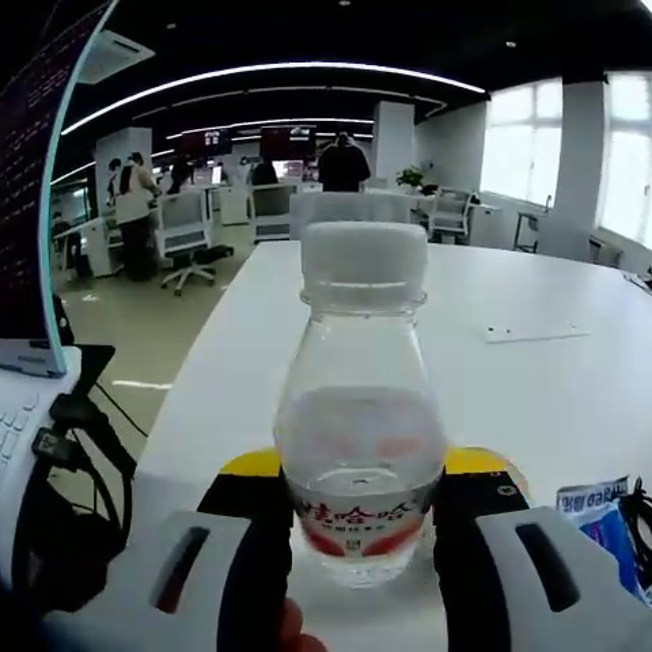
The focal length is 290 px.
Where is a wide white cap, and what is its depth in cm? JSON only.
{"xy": [361, 265], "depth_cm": 5.8}
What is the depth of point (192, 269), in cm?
237.2
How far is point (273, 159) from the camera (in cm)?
269.1
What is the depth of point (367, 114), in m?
4.932
